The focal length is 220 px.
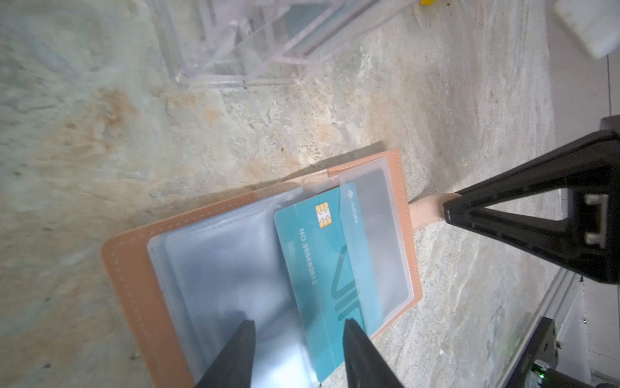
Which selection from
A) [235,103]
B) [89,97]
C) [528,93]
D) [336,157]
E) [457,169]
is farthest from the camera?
[528,93]

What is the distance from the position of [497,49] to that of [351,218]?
10.90 inches

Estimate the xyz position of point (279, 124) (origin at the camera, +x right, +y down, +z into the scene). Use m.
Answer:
(-0.010, -0.038, 0.110)

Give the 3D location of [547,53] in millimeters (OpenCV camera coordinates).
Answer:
(367, -209, 320)

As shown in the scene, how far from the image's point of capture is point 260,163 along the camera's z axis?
10.5 cm

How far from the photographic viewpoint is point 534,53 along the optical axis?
29.4 centimetres

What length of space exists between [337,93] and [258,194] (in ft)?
0.248

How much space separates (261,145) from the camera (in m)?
0.105

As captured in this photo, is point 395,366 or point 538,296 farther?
point 538,296

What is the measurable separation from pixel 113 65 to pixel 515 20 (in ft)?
1.340

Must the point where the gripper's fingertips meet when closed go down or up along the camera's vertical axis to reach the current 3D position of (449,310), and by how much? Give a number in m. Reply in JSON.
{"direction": "down", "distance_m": 0.037}

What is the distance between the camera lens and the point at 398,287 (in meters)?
0.151

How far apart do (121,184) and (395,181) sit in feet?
0.484

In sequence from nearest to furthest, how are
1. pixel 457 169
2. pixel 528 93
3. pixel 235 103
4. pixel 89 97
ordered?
pixel 89 97
pixel 235 103
pixel 457 169
pixel 528 93

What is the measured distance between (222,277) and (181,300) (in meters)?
0.016

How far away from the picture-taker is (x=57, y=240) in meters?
0.071

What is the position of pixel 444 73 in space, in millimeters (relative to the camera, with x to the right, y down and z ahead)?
(126, -106, 186)

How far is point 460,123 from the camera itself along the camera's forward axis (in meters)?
0.201

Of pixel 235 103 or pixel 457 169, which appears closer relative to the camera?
pixel 235 103

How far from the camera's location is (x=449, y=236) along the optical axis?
19.2 centimetres

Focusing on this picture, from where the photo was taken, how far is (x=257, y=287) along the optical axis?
0.097 metres

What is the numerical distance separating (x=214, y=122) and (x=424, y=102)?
16.3 cm

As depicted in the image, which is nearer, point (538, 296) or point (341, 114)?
point (341, 114)

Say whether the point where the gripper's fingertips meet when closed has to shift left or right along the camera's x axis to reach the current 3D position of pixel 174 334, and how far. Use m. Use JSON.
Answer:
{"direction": "left", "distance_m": 0.047}

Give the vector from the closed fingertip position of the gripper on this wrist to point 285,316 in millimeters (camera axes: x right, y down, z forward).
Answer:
(-6, -1, 10)

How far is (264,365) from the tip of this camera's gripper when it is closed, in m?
0.024

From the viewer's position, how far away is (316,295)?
11.1 cm
